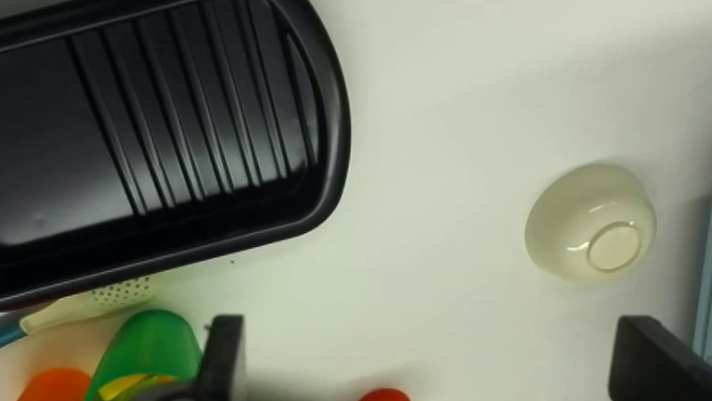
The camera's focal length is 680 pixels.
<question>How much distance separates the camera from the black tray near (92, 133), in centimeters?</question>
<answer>Around 37 cm.</answer>
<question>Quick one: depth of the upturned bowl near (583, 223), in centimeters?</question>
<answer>Somewhere near 43 cm.</answer>
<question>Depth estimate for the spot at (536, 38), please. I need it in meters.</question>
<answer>0.40 m or so.</answer>
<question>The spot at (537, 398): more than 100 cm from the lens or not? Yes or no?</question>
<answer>No.</answer>
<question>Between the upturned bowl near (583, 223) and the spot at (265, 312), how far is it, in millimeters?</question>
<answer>Roughly 207 mm in a straight line.</answer>
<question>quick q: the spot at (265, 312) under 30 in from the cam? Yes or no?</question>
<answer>Yes.</answer>
